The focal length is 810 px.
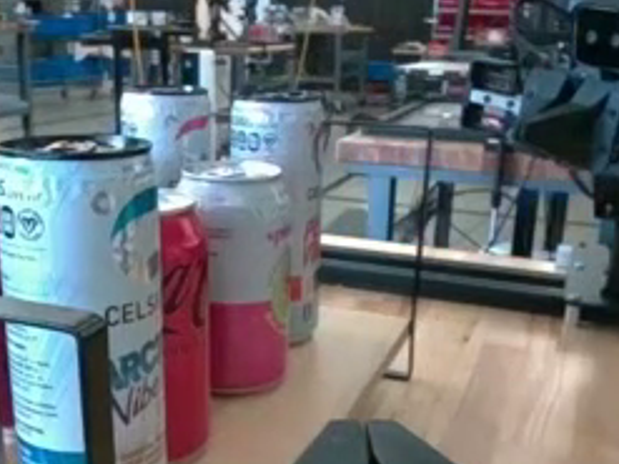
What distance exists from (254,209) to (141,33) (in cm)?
440.4

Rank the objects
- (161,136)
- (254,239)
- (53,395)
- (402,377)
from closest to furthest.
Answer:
(53,395) → (254,239) → (161,136) → (402,377)

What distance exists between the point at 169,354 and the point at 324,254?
0.511 m

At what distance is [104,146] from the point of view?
284 millimetres

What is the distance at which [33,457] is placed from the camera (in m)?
0.285

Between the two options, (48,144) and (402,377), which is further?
(402,377)

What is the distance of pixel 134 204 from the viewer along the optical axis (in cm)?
27.5

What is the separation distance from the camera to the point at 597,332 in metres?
0.702

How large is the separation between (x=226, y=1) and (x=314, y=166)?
4361mm

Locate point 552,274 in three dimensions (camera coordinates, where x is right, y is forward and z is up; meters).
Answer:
(0.240, 0.806, -0.043)

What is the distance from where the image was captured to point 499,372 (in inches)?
24.05

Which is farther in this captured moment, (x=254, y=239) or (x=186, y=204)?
(x=254, y=239)

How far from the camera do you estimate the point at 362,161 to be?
191.6 centimetres

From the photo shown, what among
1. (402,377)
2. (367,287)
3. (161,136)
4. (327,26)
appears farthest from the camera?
(327,26)

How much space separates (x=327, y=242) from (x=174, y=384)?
1.835ft

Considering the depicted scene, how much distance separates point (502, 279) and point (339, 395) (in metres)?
0.388

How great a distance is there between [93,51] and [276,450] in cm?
487.1

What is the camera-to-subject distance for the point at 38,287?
10.62 inches

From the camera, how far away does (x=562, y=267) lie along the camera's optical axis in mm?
841

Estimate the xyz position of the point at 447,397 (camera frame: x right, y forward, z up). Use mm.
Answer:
(97, 568, -117)

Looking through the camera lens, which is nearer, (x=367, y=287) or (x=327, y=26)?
(x=367, y=287)

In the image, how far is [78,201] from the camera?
263 millimetres

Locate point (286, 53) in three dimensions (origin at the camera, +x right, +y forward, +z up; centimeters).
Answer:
(-12.8, 462.3, 97.3)
